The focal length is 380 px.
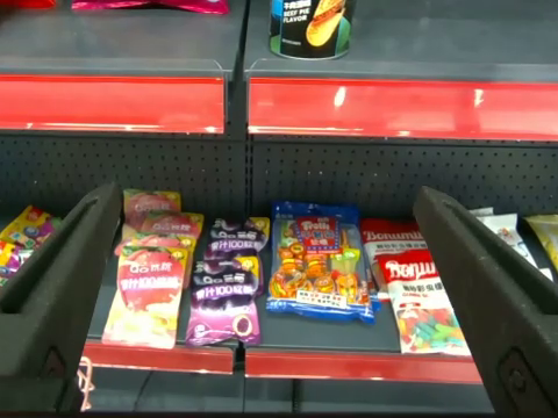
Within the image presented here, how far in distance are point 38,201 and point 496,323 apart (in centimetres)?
81.6

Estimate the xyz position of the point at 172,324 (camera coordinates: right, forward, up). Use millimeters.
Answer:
(-159, 548, -175)

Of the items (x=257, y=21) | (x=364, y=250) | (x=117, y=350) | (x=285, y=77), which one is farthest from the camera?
(x=364, y=250)

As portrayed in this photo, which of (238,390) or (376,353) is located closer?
(376,353)

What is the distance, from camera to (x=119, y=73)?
0.261 m

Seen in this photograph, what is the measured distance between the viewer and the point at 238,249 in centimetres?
65.4

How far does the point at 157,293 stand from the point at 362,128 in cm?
42.4

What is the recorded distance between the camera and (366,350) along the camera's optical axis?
1.823 ft

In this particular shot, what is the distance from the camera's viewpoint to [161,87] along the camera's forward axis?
0.869ft

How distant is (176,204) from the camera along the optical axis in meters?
0.714

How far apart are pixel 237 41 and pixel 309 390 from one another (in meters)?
0.801

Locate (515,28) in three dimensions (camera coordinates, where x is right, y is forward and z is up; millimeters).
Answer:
(210, 357, 162)

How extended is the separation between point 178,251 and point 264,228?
162 millimetres

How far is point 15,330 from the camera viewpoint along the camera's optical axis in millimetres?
66

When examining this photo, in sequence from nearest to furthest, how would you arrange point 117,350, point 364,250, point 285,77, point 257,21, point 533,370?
point 533,370
point 285,77
point 257,21
point 117,350
point 364,250

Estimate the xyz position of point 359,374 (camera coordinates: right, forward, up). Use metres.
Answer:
(0.120, 0.567, -0.248)

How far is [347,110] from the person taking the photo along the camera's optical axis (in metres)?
0.275

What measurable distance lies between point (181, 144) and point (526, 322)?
612 mm

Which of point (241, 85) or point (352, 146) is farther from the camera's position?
point (352, 146)

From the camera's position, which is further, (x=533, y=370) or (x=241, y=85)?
(x=241, y=85)

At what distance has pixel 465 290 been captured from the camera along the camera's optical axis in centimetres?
10.4

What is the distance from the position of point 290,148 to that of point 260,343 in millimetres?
323

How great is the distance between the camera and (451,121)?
0.925 ft
